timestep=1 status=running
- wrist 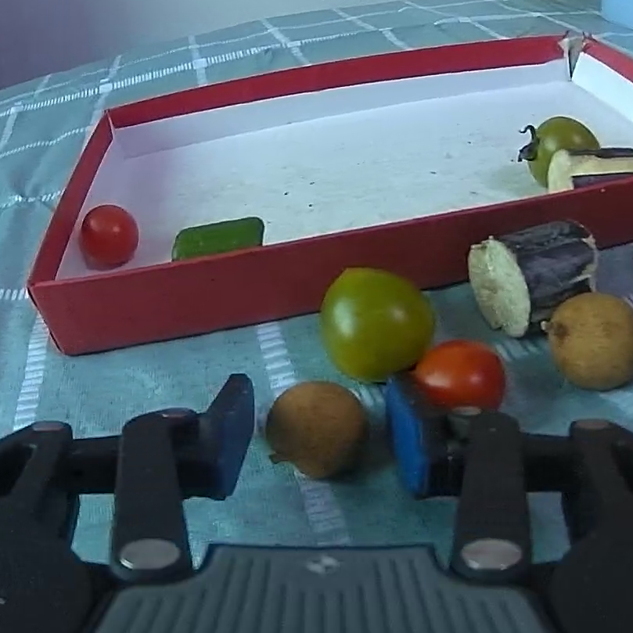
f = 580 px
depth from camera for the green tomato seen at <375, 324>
6.5 in
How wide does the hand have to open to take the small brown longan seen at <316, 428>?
1.1 in
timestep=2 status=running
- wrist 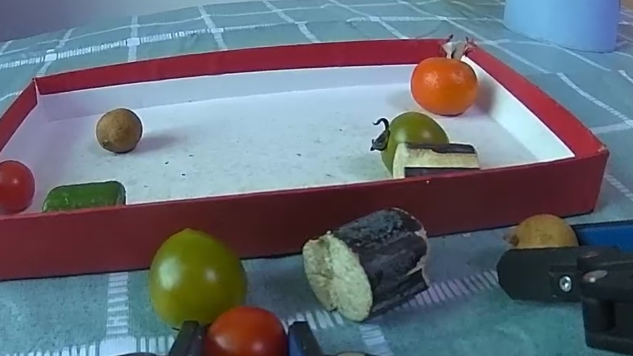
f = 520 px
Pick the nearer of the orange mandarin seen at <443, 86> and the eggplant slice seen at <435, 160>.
The eggplant slice
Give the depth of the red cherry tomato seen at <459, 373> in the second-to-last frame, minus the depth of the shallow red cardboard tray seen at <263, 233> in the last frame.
-2.3 in
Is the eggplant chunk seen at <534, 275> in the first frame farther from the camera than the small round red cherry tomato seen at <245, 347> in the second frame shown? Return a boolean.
True
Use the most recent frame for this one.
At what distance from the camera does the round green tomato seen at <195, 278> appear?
6.8 in
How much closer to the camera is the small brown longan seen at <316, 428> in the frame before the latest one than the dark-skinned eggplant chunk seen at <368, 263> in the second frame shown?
1.1 in
